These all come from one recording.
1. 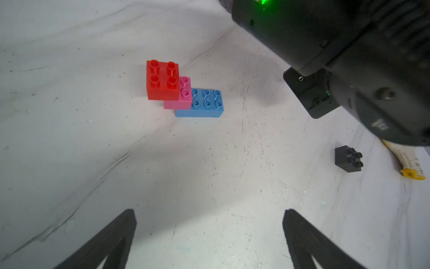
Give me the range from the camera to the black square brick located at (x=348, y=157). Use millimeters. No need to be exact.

252mm.

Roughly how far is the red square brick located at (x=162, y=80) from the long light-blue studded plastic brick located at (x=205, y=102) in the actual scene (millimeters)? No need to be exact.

62mm.

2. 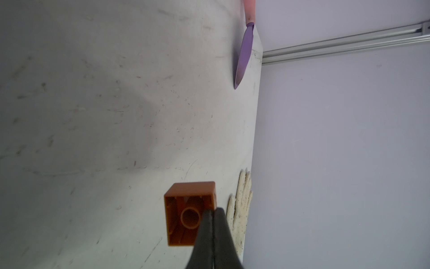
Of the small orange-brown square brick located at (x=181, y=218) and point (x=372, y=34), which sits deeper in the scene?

Point (x=372, y=34).

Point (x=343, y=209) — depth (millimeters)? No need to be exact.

397mm.

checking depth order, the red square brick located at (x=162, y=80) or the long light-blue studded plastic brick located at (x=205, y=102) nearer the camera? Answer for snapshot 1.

The red square brick.

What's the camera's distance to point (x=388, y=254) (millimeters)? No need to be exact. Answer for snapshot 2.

350mm.

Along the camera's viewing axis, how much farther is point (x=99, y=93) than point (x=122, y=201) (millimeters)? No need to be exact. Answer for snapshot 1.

28mm.

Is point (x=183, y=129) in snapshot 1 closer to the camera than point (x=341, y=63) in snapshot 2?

Yep.

